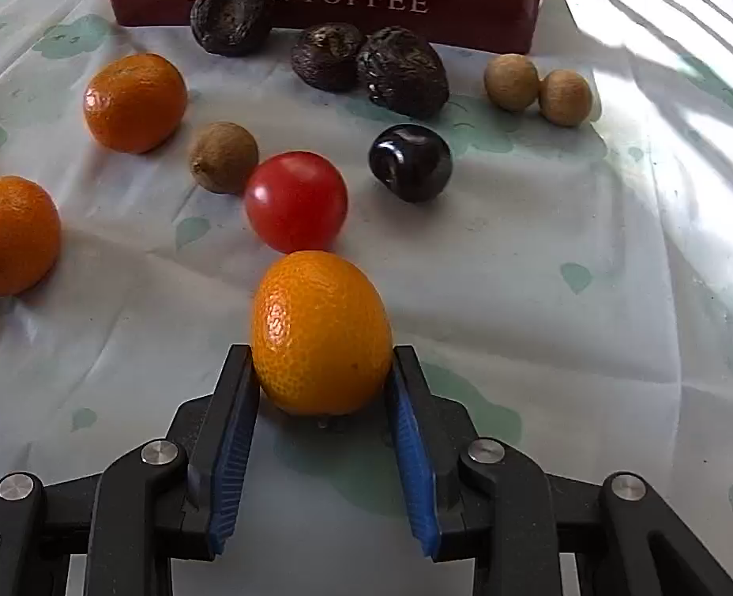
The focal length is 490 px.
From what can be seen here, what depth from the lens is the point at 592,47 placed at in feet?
0.71

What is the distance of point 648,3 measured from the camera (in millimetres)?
259

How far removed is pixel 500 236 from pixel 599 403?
0.06m

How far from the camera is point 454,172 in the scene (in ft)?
0.55

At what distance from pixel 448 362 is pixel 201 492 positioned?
3.23 inches

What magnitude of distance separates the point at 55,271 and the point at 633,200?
0.697ft

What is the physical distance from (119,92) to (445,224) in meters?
0.12

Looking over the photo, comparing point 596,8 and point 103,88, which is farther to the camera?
point 596,8

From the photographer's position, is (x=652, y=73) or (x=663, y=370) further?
(x=652, y=73)

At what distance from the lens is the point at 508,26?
19.5 cm

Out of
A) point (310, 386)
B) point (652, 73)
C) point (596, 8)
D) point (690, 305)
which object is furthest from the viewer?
point (596, 8)

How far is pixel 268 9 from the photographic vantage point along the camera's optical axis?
18.5 cm

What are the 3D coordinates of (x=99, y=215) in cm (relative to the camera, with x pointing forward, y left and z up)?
(15.3, 9.5, 2.8)

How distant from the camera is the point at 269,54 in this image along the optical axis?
0.20 metres

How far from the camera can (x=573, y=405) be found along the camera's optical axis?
12.9 centimetres

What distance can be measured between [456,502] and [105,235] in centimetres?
13.9

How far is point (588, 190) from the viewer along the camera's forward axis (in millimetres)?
167

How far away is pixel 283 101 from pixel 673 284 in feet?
0.54

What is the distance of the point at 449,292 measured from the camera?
0.14m

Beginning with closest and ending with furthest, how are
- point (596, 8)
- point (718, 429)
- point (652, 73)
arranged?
1. point (718, 429)
2. point (652, 73)
3. point (596, 8)

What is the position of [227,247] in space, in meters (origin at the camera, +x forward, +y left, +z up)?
(0.149, 0.044, 0.016)

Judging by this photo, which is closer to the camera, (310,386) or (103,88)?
(310,386)

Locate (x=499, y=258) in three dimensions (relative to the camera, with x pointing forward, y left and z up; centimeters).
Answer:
(15.1, -4.3, 1.2)
